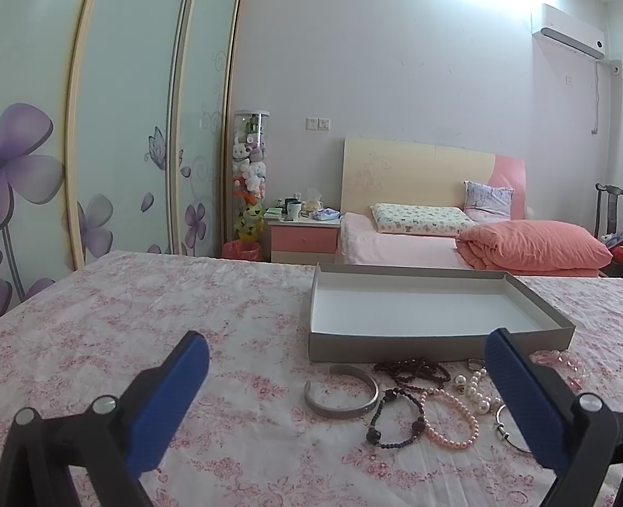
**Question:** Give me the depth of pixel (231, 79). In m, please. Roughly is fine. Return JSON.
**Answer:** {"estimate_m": 2.2}

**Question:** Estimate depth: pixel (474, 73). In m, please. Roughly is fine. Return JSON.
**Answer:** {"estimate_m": 2.1}

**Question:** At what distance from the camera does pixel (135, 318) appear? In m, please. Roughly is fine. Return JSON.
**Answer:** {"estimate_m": 0.4}

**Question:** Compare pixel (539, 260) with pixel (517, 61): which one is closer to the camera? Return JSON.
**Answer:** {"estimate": "pixel (539, 260)"}

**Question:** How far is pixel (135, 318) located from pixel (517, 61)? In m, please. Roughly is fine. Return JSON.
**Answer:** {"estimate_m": 3.0}

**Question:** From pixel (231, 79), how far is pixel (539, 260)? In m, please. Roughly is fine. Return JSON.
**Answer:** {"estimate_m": 2.3}

